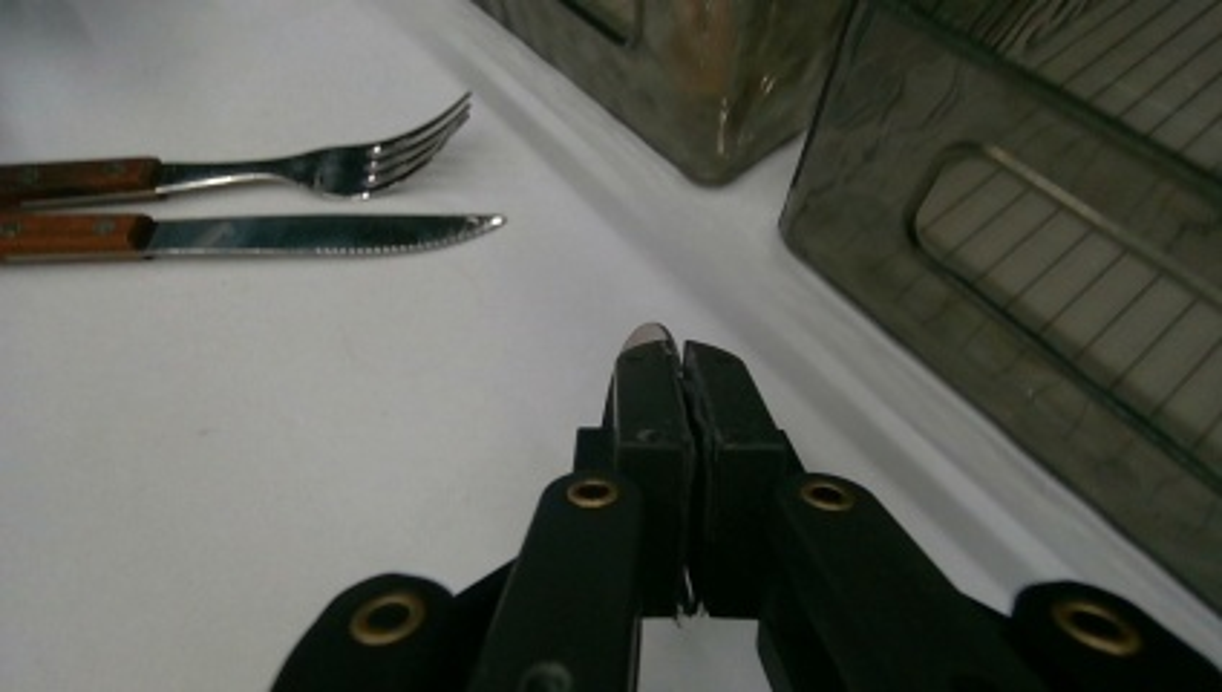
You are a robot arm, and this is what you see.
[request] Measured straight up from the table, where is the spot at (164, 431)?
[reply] Around 0.0 cm
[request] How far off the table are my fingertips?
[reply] Around 4.4 cm
